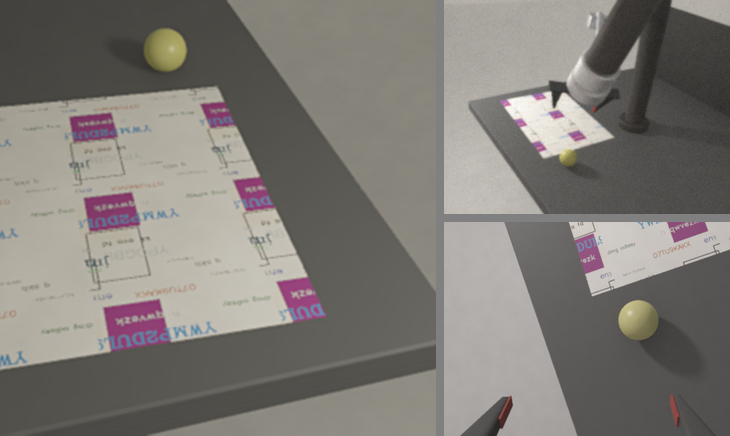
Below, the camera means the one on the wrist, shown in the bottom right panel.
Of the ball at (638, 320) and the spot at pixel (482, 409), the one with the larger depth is the spot at pixel (482, 409).
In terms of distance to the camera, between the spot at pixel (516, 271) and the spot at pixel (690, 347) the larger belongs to the spot at pixel (516, 271).
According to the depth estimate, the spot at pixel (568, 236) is 34.2 cm from the camera.
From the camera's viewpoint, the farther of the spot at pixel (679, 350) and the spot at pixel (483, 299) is the spot at pixel (483, 299).
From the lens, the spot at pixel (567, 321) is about 34.0 cm away.
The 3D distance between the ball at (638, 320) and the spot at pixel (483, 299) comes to 108.2 cm.
